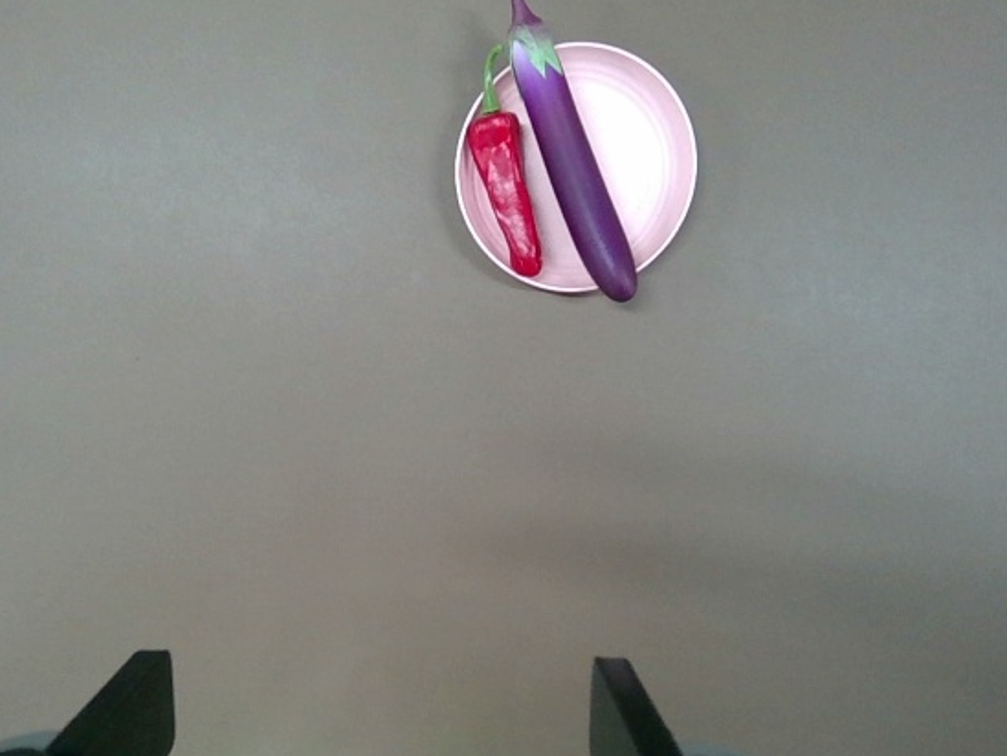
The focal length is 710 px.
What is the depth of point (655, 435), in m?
0.645
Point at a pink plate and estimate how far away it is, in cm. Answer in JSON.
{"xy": [631, 111], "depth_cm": 59.4}
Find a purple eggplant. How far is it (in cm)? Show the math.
Location: (578, 184)
Edges: (542, 155), (585, 139)
Span in the image = √((585 − 542)² + (155 − 139)²) = 46 px
Actual span ≈ 3.5 cm
Distance from the camera = focal length × actual span ÷ span in the image = 710 × 3.5 ÷ 46 = 54.0 cm
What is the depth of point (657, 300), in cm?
62.5
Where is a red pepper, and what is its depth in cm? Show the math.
Location: (492, 133)
Edges: (484, 76), (517, 272)
Span in the image = √((517 − 484)² + (272 − 76)²) = 199 px
Actual span ≈ 15.9 cm
Distance from the camera = focal length × actual span ÷ span in the image = 710 × 15.9 ÷ 199 = 56.7 cm
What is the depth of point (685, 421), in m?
0.642
